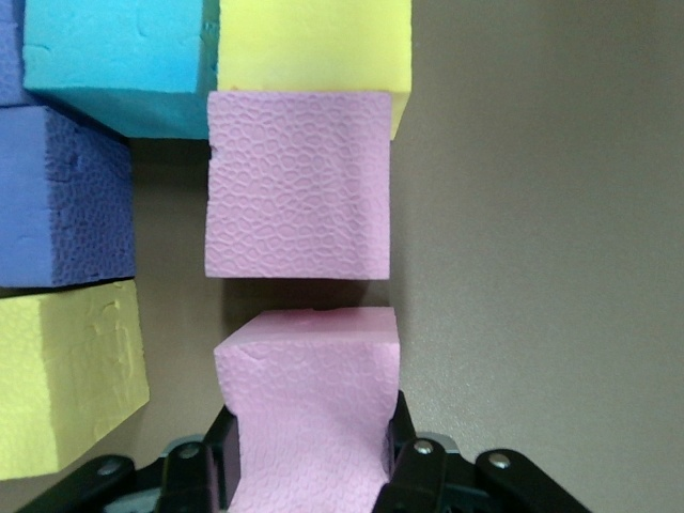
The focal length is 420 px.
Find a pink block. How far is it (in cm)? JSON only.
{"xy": [300, 165], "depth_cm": 13.4}
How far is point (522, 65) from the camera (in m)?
0.193
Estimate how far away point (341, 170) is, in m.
0.134
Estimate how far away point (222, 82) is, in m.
0.136
